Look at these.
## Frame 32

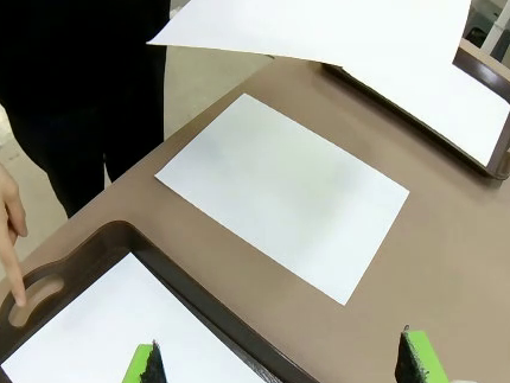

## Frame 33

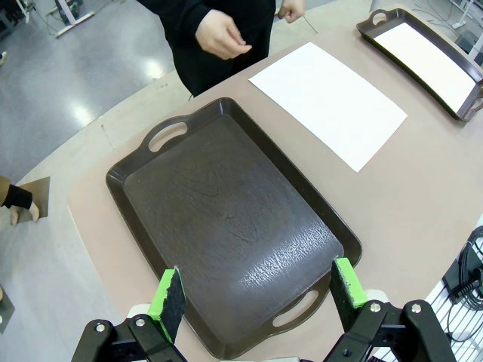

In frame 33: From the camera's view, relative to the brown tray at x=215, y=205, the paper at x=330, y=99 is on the right.
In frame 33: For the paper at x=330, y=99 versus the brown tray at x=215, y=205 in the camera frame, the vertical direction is up.
